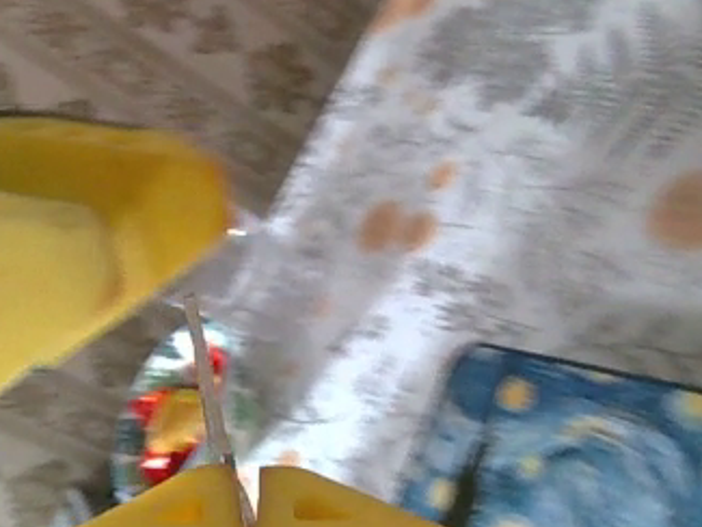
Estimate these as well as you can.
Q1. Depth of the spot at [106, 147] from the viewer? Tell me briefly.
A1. Approximately 16.2 cm.

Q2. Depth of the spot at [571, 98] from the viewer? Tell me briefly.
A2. Approximately 48.7 cm.

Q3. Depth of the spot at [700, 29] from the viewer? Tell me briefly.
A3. Approximately 43.8 cm.

